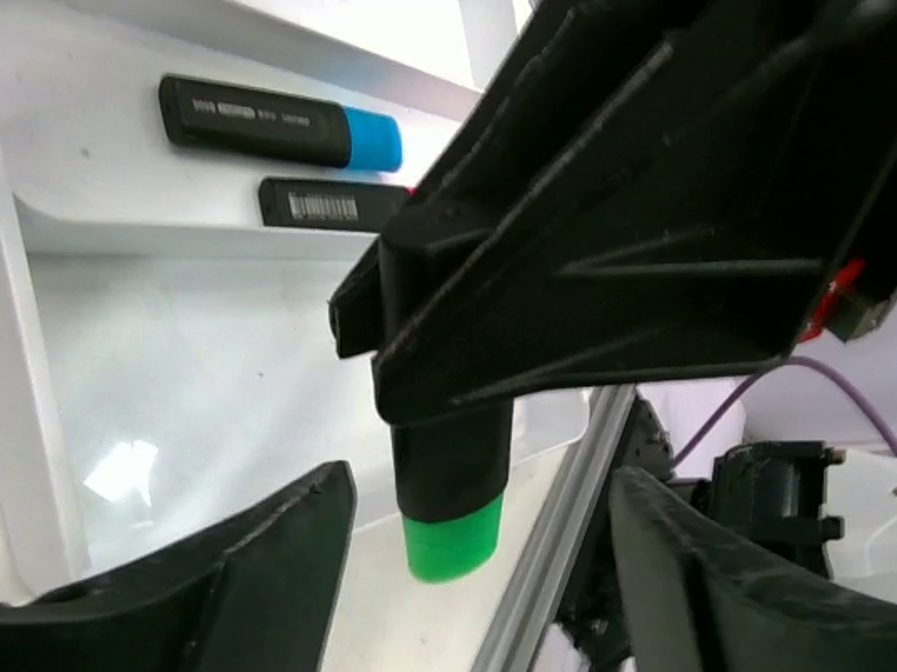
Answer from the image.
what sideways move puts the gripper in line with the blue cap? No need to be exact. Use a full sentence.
The left/right displacement of the blue cap relative to the tool tip is 5 cm left.
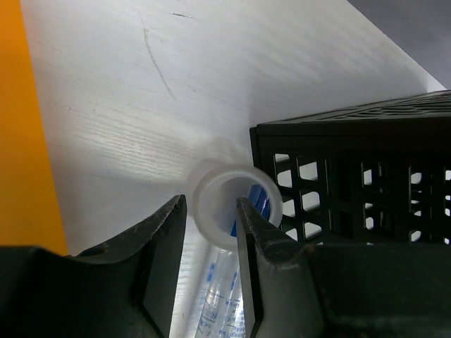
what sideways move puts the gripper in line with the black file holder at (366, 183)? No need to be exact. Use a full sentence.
The left/right displacement of the black file holder at (366, 183) relative to the tool tip is 8 cm right.
